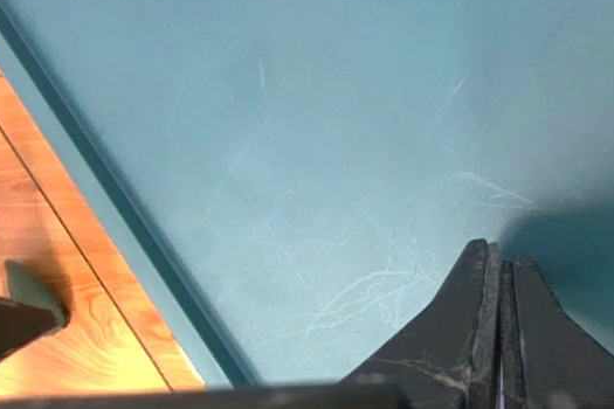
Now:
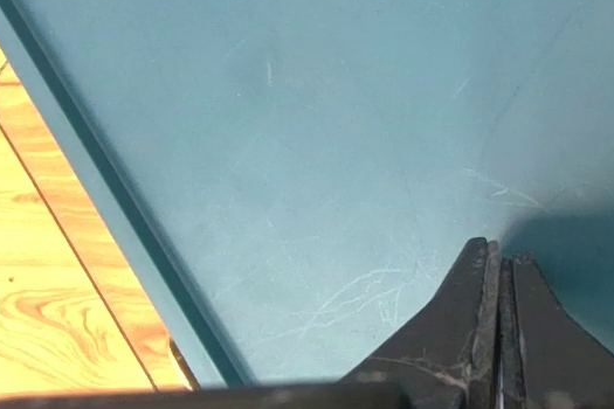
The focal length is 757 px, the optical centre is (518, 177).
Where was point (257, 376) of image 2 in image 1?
[262, 377]
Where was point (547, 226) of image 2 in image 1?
[546, 228]
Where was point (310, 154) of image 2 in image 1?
[306, 157]
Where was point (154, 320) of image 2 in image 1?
[157, 313]
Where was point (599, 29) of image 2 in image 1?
[594, 30]
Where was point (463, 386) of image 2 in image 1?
on the gripper
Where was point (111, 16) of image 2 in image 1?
[99, 19]
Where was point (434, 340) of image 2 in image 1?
on the gripper
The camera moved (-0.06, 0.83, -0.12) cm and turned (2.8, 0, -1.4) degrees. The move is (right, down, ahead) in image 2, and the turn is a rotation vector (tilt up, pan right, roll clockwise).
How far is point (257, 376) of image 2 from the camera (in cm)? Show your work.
In image 1: (262, 377)
Lens distortion: small
Corrected for the turn = (262, 377) rotated by (-2.8, 0, 1.4) degrees = (253, 411)
Disparity in y = 411 - 376 = 35 px
Pixels from centre = 411 - 177 = 234 px
Depth = (focal length * move down - pixels from centre * move ahead) / disparity = (757 * 0.83 - 234 * (-0.12)) / 35 = (628.31 - (-28.08)) / 35 = 656.39 / 35 = 18.8 cm
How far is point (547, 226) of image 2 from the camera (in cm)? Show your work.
In image 1: (546, 228)
Lens distortion: small
Corrected for the turn = (546, 228) rotated by (-2.8, 0, 1.4) degrees = (544, 266)
Disparity in y = 266 - 226 = 40 px
Pixels from centre = 266 - 177 = 89 px
Depth = (focal length * move down - pixels from centre * move ahead) / disparity = (757 * 0.83 - 89 * (-0.12)) / 40 = (628.31 - (-10.68)) / 40 = 638.99 / 40 = 16.0 cm
